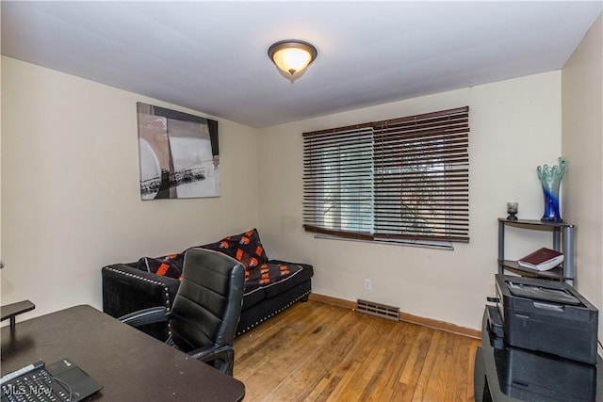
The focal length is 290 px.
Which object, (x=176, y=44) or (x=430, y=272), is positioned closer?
(x=176, y=44)

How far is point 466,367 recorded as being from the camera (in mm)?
2186

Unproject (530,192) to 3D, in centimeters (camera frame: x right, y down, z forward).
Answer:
(191, -7, 240)

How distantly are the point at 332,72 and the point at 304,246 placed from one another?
2188 millimetres

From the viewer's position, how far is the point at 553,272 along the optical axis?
2041mm

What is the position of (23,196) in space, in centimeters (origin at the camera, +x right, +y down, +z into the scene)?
(-201, -3, 208)

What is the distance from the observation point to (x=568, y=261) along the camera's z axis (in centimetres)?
194

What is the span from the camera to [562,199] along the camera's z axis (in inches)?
86.7

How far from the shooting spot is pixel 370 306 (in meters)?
3.17

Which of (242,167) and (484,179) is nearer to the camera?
(484,179)

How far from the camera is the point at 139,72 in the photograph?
2.28 meters

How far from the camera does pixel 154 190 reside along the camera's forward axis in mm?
2877

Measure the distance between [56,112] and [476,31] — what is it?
9.88ft

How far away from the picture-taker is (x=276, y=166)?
4.01 metres

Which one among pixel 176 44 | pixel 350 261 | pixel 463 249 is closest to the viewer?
pixel 176 44

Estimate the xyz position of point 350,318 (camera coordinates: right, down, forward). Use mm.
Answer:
(528, 1257, 3076)

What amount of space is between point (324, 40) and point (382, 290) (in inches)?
99.1

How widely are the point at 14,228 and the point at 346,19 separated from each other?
2609mm

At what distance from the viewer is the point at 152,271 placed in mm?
2541

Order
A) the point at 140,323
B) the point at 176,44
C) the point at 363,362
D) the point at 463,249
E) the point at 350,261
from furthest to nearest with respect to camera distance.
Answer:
the point at 350,261 > the point at 463,249 > the point at 363,362 > the point at 176,44 > the point at 140,323

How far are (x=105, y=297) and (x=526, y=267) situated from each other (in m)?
3.38

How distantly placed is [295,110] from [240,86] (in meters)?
0.89

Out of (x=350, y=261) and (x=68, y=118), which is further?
(x=350, y=261)
